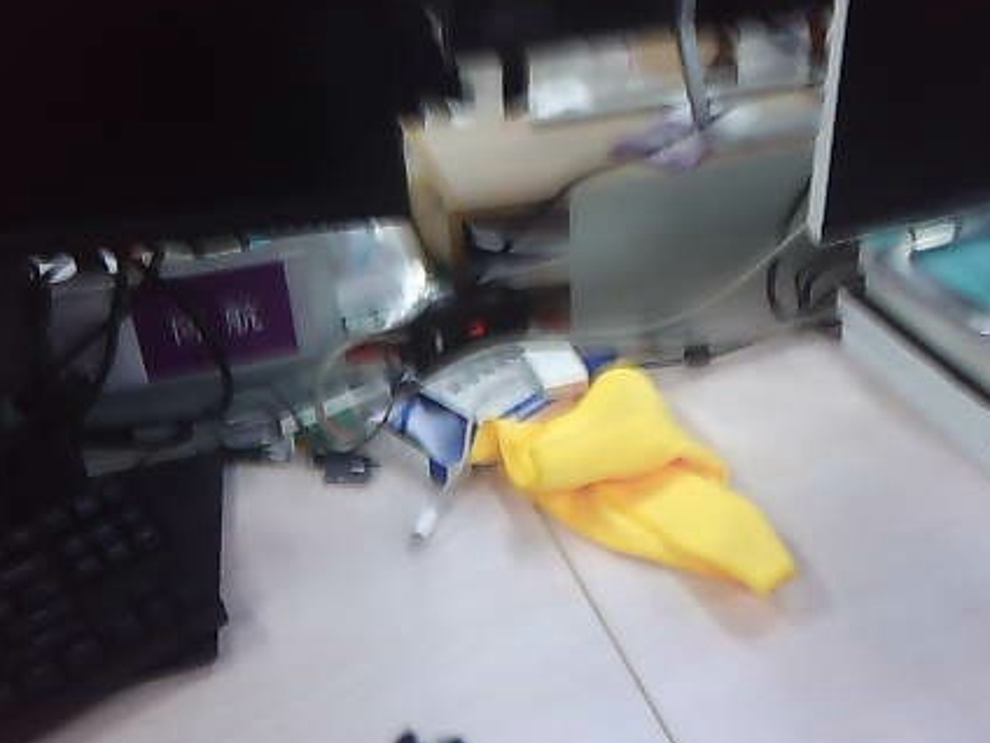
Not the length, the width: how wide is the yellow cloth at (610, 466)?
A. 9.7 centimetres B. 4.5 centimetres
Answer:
A.
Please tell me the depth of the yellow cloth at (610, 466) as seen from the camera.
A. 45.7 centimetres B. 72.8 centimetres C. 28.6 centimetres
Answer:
B.
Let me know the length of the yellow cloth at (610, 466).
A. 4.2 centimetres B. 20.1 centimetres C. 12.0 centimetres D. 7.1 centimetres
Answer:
B.
